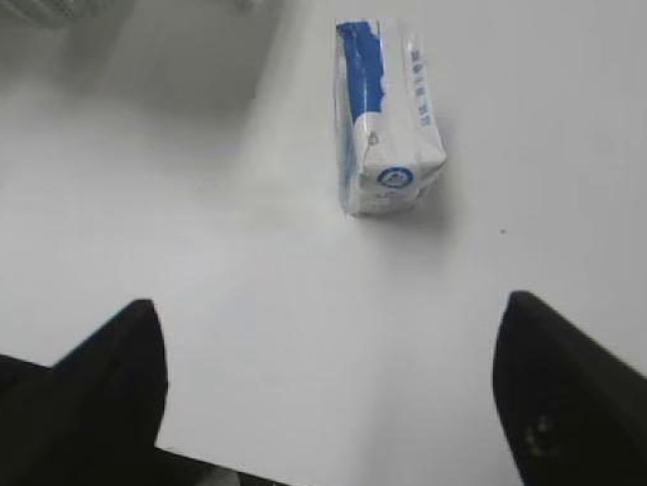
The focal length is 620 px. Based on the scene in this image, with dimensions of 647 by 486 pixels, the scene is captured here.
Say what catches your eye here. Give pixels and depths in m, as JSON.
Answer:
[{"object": "milk", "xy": [386, 114], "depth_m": 0.234}]

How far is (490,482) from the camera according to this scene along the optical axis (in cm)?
31.8

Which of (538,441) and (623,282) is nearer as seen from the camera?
(538,441)

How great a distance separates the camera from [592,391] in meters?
0.084

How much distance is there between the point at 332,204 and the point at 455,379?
0.365ft

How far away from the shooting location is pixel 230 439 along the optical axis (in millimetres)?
324

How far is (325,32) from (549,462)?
290 millimetres

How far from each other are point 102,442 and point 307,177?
0.250m

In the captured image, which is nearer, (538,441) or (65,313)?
(538,441)

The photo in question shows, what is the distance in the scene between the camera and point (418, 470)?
1.050ft

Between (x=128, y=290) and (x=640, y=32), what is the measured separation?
12.28 inches

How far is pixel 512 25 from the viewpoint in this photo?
34.0 centimetres

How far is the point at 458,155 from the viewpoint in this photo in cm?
33.3

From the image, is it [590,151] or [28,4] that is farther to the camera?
[590,151]

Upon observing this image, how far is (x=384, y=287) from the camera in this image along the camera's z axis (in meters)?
0.328

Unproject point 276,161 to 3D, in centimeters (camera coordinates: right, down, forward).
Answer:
(-2.6, -4.4, 33.7)

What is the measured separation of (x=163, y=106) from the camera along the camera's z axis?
1.120ft

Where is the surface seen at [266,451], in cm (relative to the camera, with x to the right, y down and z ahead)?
(-2.9, 10.6, 32.3)
